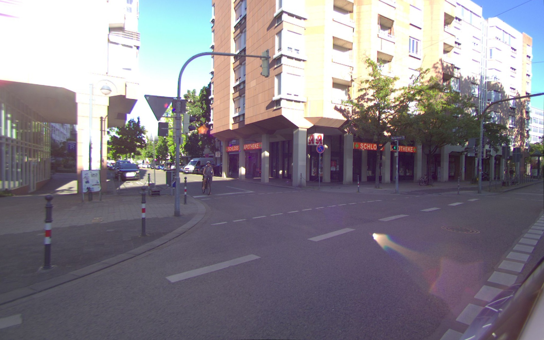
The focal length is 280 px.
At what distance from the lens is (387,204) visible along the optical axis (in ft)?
36.1

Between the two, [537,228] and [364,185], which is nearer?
[537,228]

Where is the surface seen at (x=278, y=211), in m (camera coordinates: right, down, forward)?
(0.32, 1.41, 9.15)

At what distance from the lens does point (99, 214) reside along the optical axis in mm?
8289

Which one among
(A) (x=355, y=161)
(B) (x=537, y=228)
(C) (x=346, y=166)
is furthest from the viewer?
(A) (x=355, y=161)

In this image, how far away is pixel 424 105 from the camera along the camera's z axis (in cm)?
2338

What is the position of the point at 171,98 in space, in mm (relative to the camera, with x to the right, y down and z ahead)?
(-2967, -2014, 8618)

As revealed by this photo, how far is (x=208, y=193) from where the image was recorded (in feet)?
47.6

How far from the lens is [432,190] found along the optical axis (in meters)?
18.4

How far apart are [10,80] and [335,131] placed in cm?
2079

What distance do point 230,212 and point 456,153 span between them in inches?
1482

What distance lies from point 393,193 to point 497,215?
7.84m

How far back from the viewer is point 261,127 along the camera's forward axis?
24363 mm

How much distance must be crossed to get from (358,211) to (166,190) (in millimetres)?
11797

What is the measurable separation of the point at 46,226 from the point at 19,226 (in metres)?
0.64

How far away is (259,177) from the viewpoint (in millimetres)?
30722

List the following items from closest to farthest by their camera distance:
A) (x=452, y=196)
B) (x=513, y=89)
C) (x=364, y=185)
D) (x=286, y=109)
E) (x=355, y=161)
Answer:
(x=452, y=196), (x=286, y=109), (x=364, y=185), (x=355, y=161), (x=513, y=89)

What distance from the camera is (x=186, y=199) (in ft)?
40.5

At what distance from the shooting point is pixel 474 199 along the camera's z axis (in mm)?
13718

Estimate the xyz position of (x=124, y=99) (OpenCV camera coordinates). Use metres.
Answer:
(-8.18, -3.68, 16.00)

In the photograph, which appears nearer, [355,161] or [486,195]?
[486,195]

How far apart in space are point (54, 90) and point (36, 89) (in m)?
0.73

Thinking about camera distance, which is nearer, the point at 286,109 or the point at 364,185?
the point at 286,109
